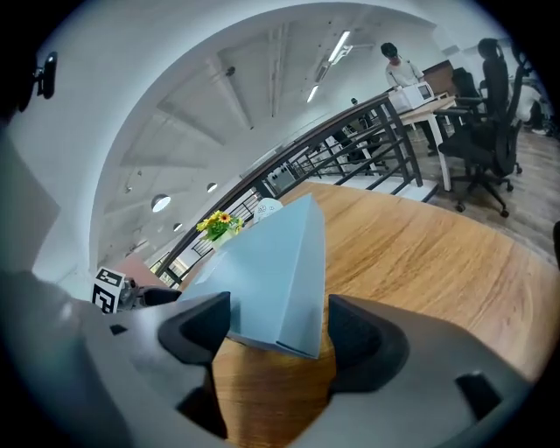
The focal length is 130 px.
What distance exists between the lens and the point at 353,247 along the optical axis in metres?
0.154

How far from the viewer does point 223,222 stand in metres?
0.451

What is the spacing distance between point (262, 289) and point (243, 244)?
151mm

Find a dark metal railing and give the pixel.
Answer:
(367, 132)

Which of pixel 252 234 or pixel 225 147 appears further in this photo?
pixel 225 147

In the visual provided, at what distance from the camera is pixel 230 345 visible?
0.137 m

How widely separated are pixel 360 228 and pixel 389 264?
75mm

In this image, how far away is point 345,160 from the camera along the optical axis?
7.136ft

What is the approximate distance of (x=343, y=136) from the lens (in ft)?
5.735

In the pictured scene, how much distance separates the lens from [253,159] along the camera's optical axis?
5.987 m

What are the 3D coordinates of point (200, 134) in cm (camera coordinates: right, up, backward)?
(-249.7, 302.5, -327.0)

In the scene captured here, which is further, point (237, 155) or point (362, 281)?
point (237, 155)

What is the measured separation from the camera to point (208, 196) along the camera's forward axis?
20.563 ft

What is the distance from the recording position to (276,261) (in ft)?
0.364

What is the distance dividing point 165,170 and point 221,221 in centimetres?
499.5

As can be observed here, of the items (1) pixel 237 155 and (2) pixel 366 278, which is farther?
(1) pixel 237 155

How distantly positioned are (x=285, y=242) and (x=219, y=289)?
86 millimetres

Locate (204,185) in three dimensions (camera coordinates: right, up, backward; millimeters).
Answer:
(-3779, 2249, -5906)
